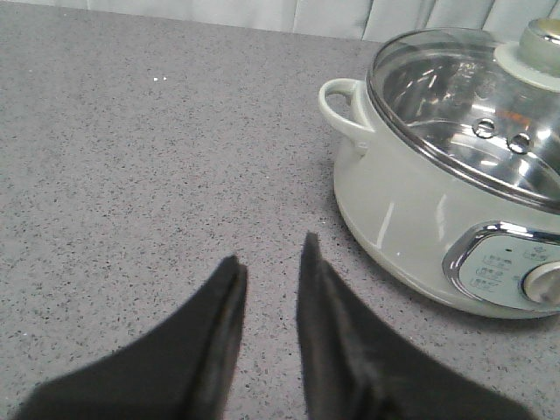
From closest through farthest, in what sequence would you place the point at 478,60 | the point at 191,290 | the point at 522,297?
1. the point at 522,297
2. the point at 191,290
3. the point at 478,60

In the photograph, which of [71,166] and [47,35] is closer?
[71,166]

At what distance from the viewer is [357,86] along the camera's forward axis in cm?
35.3

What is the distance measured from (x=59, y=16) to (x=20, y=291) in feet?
1.585

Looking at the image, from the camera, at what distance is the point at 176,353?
72 mm

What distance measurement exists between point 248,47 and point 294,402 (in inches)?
19.91

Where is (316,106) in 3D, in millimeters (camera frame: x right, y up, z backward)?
(45, 108, -549)

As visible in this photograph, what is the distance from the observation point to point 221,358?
0.287ft

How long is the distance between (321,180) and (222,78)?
0.723 ft

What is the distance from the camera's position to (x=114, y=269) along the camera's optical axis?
1.126 ft

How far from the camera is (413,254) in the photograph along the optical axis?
0.314 meters

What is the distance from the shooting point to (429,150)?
27.4 centimetres

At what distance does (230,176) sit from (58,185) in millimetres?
159

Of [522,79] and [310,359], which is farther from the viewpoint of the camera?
[522,79]

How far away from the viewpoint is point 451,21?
27.24 inches

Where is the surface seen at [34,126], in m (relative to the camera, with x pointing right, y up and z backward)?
(-0.260, 0.068, -0.456)

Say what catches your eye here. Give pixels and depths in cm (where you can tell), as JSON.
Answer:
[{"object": "pale knob", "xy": [542, 39], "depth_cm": 28.8}, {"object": "glass lid", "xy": [464, 115]}, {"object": "pot", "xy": [402, 211], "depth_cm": 30.5}]

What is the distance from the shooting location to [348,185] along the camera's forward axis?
358mm
